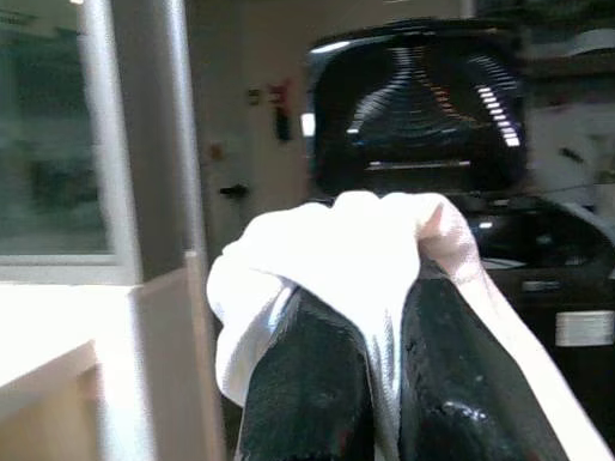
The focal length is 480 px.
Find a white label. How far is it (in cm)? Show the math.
Position in the image: (579, 328)
Endpoints: (556, 329), (614, 329)
Apparent size = 614 - 556 = 58 px
True size ≈ 7.5 cm
Depth = focal length · true size / apparent size = 480 · 7.5 / 58 = 62.1 cm
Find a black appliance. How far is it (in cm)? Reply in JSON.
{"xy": [416, 98], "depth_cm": 103.2}
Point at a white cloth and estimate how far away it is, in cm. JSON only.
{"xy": [351, 253], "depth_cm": 7.8}
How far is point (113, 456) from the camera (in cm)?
62.3
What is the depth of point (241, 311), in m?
0.08
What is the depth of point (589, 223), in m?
0.80
